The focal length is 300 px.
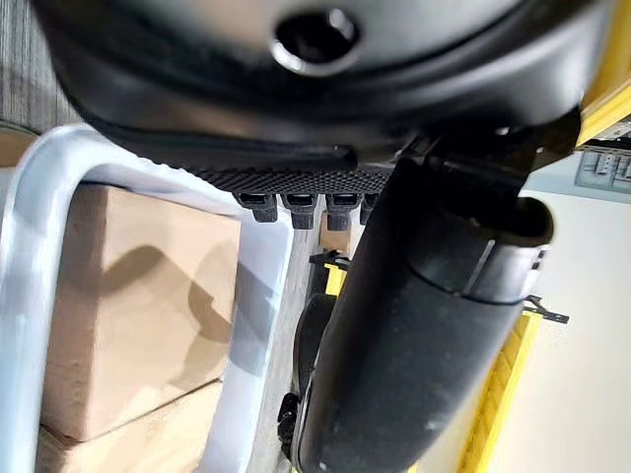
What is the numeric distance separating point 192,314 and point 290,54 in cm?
44.0

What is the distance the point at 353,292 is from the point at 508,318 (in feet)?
0.108

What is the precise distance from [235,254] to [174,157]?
438 millimetres

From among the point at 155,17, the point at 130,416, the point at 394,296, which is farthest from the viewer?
the point at 130,416

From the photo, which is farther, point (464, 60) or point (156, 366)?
point (156, 366)

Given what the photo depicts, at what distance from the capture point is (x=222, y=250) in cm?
45.9

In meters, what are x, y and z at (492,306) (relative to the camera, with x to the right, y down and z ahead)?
(0.032, 0.012, 0.059)

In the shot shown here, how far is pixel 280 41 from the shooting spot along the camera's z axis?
45mm

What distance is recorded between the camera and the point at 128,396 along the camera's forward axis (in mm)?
356

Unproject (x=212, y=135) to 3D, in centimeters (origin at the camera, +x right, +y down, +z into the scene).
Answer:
(-2.3, -2.3, 6.0)

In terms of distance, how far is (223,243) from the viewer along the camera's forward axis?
0.459 metres

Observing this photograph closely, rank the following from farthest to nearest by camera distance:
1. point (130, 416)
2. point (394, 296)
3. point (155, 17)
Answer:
point (130, 416)
point (394, 296)
point (155, 17)

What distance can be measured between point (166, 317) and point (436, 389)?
0.395 metres

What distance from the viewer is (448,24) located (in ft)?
0.136

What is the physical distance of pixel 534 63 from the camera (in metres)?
0.043

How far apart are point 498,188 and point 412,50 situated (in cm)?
2.7

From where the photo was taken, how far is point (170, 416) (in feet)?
1.442

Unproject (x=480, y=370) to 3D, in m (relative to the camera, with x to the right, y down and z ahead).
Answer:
(0.035, 0.028, 0.069)

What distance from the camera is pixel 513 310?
0.202 feet

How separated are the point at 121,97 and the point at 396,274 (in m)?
0.059

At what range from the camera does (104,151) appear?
216 millimetres

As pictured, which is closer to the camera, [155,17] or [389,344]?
[155,17]

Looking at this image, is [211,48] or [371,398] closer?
[211,48]
